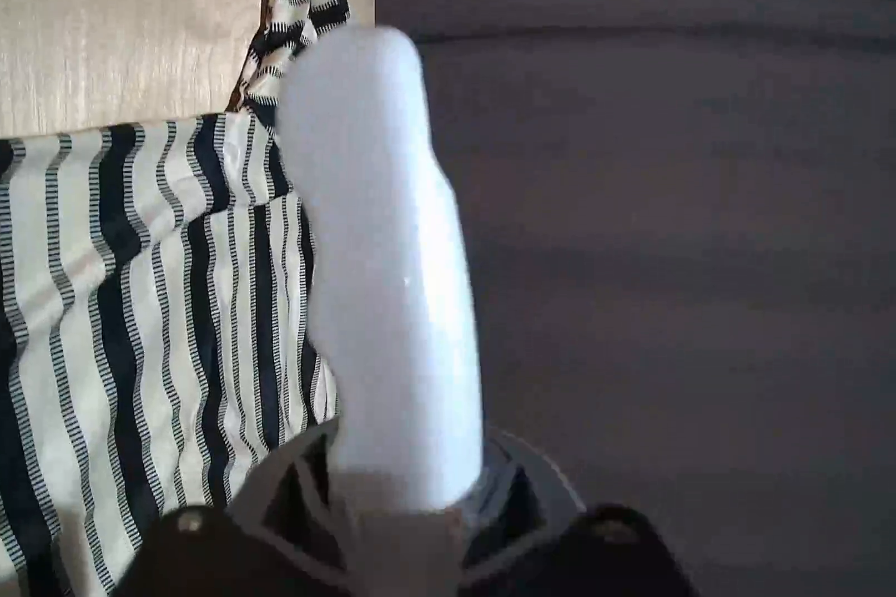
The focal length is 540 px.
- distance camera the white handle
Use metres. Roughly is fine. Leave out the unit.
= 0.08
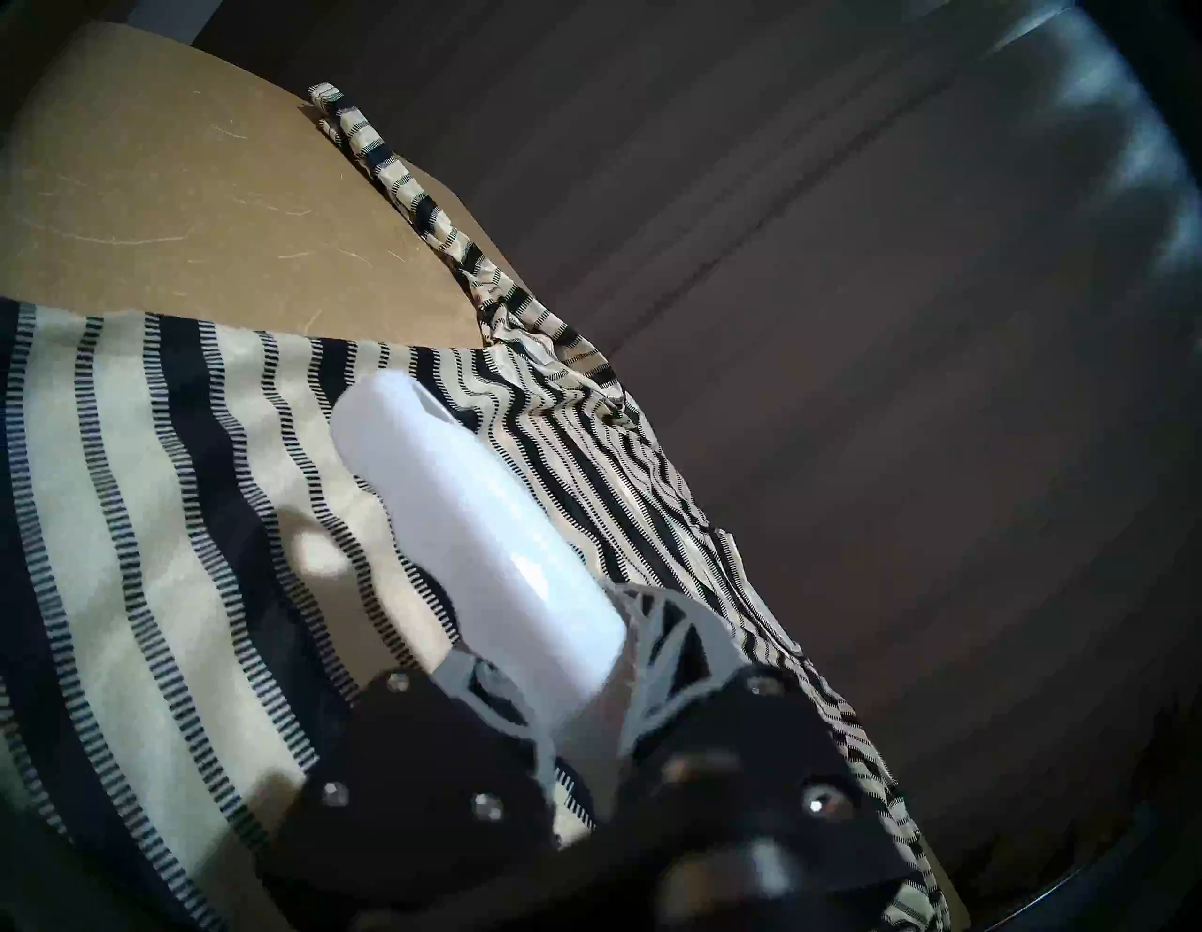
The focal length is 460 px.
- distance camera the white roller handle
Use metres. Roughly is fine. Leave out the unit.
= 0.09
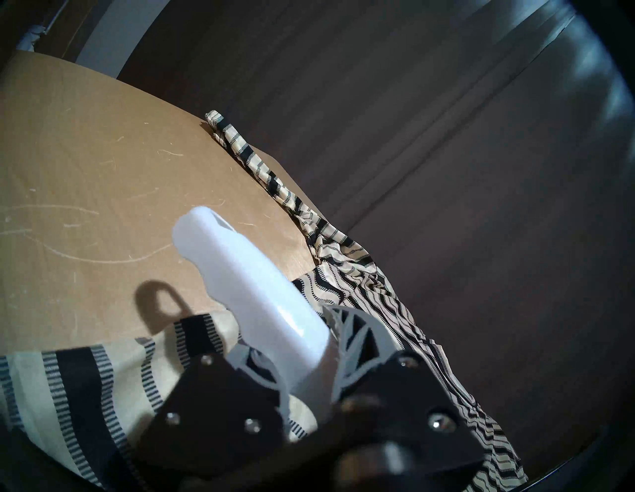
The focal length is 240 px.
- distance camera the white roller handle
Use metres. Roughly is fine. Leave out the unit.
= 0.09
